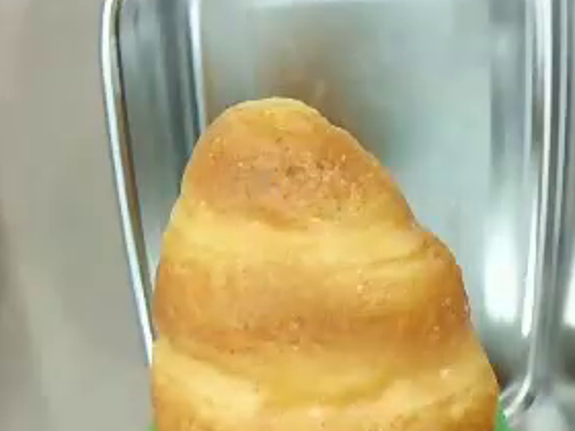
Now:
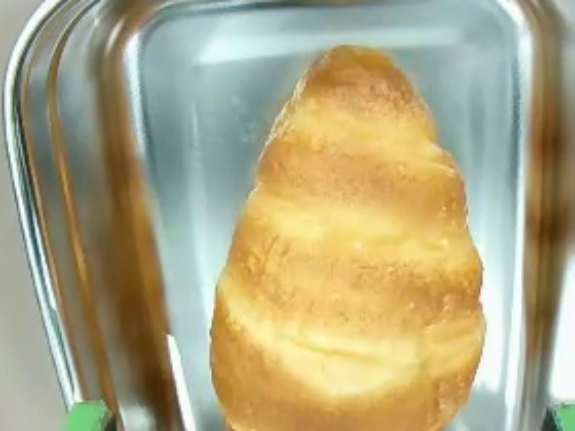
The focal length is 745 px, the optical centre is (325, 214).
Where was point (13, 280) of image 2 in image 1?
[65, 216]
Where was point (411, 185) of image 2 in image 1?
moved
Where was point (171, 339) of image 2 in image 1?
hidden
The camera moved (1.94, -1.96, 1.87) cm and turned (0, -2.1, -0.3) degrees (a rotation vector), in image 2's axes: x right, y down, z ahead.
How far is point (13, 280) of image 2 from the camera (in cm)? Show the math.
In image 1: (65, 216)
Lens distortion: too large to triangulate
Depth ≈ 20.8 cm
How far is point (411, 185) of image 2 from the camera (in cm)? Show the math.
In image 1: it moved, so can't triangulate
Depth ≈ 16.1 cm
